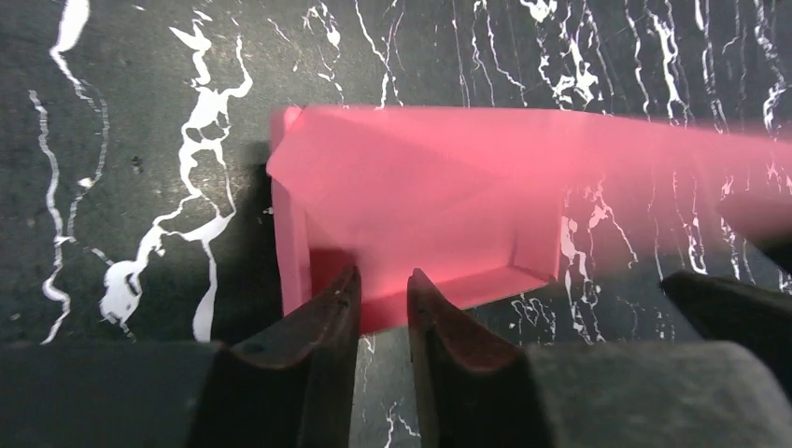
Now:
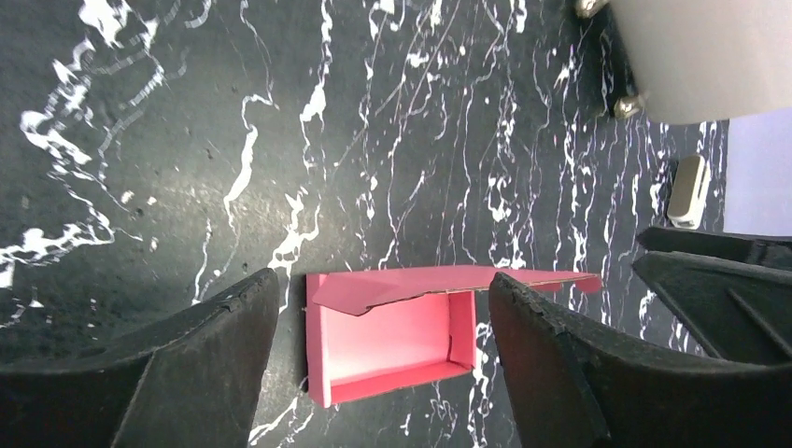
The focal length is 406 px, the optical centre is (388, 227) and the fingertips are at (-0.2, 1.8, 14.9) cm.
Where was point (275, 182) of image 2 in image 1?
[143, 8]
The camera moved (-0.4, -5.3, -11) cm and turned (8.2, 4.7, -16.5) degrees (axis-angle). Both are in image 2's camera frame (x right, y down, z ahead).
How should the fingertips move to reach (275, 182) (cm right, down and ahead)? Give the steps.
Match in image 1: (143, 8)
Lens distortion: small
With the camera's turn undone = (143, 8) rotated by (-8.2, -4.7, 16.5) degrees = (180, 8)
Parallax in y = 8 - 182 = -174 px
Pixels from centre = 8 - 227 = -219 px
Depth = (focal length * move down - pixels from centre * move ahead) / parallax = (406 * (-5.3) - (-219) * (-11)) / (-174) = (-2151.8 - 2409) / (-174) = -4560.8 / (-174) = 26.2 cm
Right of the camera = (x - centre x) * depth / focal length = (275 - 388) * 26.2 / 406 = -7.3 cm
Down from the camera = (y - centre y) * depth / focal length = (182 - 227) * 26.2 / 406 = -2.9 cm
Offset = (right, down, depth) - fingertips = (-7.3, -2.9, 26.2) - (-0.2, 1.8, 14.9) = (-7.1, -4.7, 11.3) cm
Would the fingertips close on that exact spot? no
